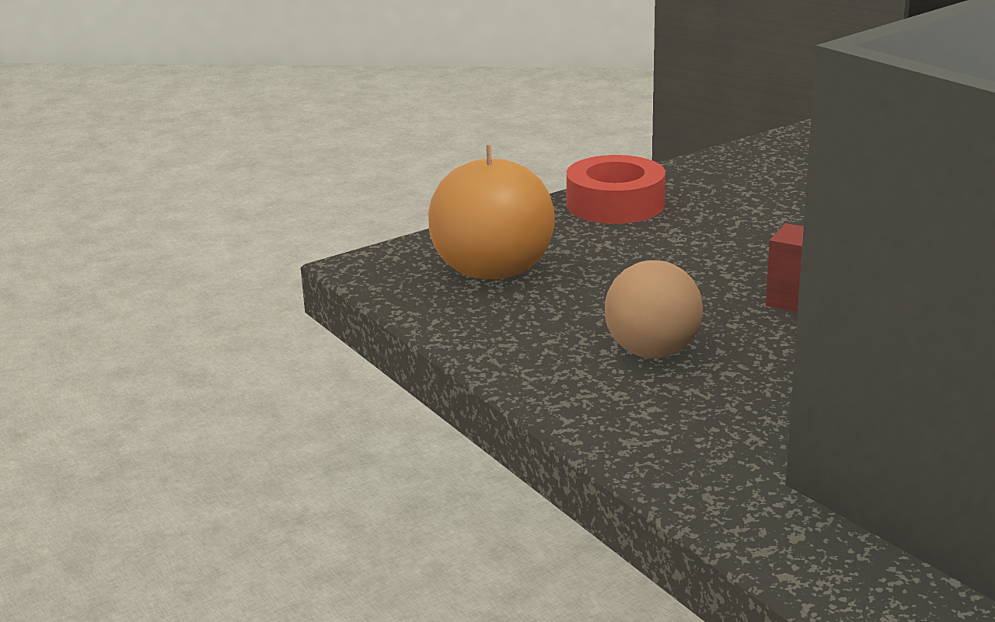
Find the distance between the ball at (654, 309) and the camera. Roughly is fine. Answer in a sentence. Answer: In camera coordinates, the ball at (654, 309) has a depth of 0.6 m.
Find the distance between the spot at (183, 202) and the camera. Roughly is fine. Answer in a sentence. Answer: In camera coordinates, the spot at (183, 202) has a depth of 3.1 m.
Find the distance between the spot at (482, 141) and the camera. Roughly is fine. Answer in a sentence. Answer: In camera coordinates, the spot at (482, 141) has a depth of 3.4 m.
Find the distance between the spot at (980, 183) and the camera. Roughly is fine. Answer in a sentence. Answer: In camera coordinates, the spot at (980, 183) has a depth of 0.4 m.
Find the distance between the spot at (638, 151) and the camera. Roughly is fine. Answer in a sentence. Answer: In camera coordinates, the spot at (638, 151) has a depth of 3.3 m.
Find the distance between the spot at (916, 78) and the camera. Roughly is fine. Answer in a sentence. Answer: In camera coordinates, the spot at (916, 78) has a depth of 0.4 m.
Is the spot at (253, 512) nearer to the camera than the spot at (975, 249), or the other way round? Answer in a sentence. Answer: Comparing the spot at (975, 249) with the spot at (253, 512), the nearer to the camera is the spot at (975, 249).
